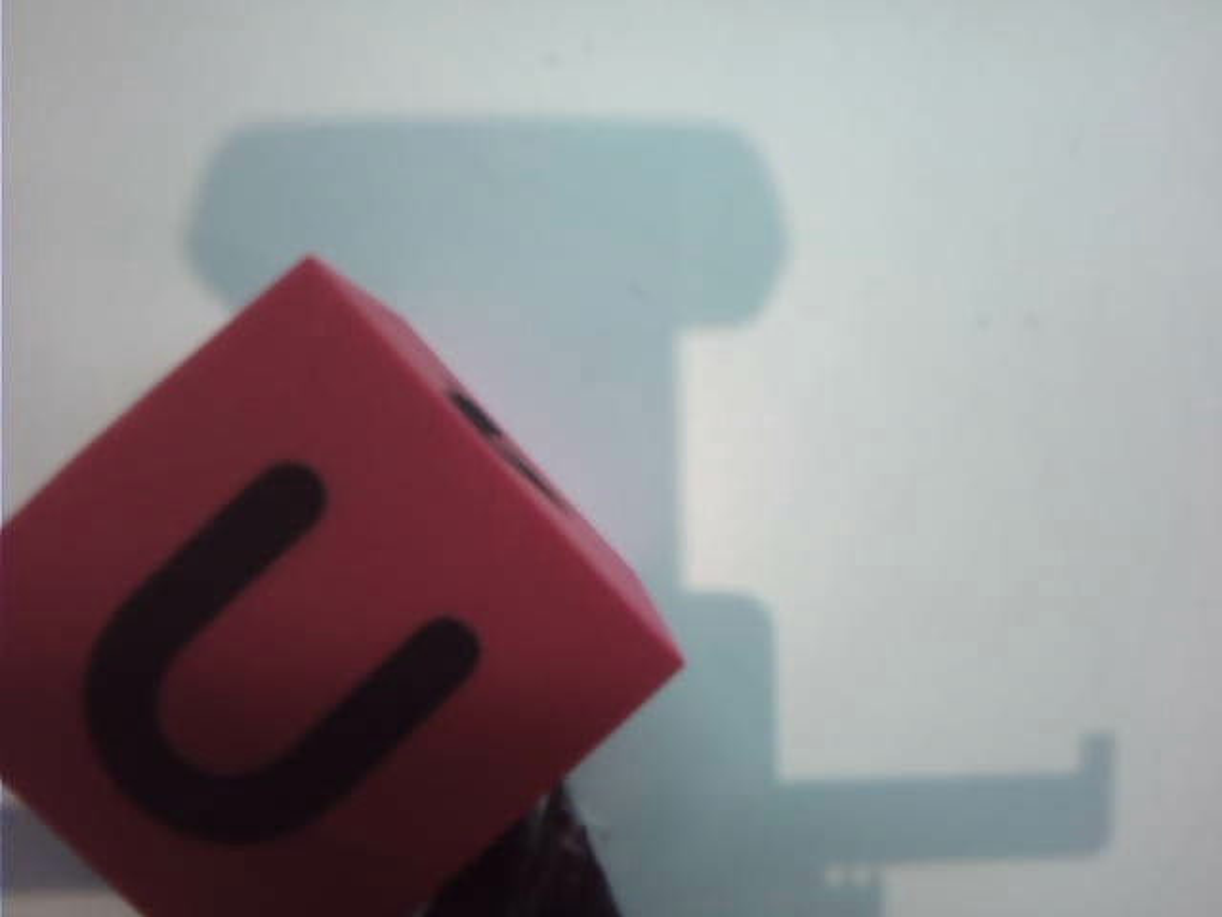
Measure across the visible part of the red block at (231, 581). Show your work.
Real size ~ 5.0 cm
Edges: (100, 436), (476, 850)
Apparent size = sqrt((476 - 100)**2 + (850 - 436)**2) = 559 px
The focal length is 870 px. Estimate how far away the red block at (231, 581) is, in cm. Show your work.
Depth = focal length * real size / apparent size = 870 * 5.0 / 559 = 7.8 cm
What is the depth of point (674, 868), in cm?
13.7
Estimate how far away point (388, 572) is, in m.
0.078
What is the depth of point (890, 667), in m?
0.137
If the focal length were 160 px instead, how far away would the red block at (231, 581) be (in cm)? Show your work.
Depth = focal length * real size / apparent size = 160 * 5.0 / 559 = 1.4 cm
